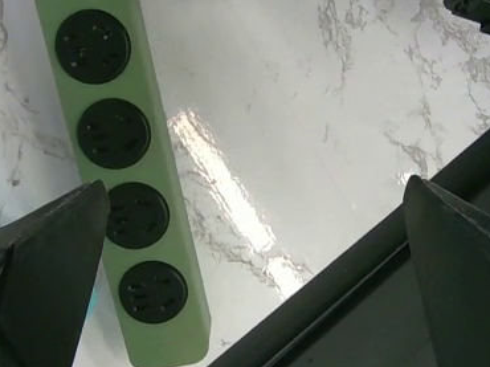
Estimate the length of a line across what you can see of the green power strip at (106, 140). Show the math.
True size ≈ 4.7 cm
Opposite edges: (74, 149), (166, 126)
Apparent size = √((166 − 74)² + (149 − 126)²) = 95 px
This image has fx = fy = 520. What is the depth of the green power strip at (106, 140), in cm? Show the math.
Depth = focal length × true size / apparent size = 520 × 4.7 / 95 = 25.7 cm
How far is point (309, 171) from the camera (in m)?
0.367
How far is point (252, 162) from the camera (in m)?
0.352
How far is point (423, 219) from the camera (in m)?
0.132
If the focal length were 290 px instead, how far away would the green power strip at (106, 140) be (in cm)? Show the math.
Depth = focal length × true size / apparent size = 290 × 4.7 / 95 = 14.3 cm
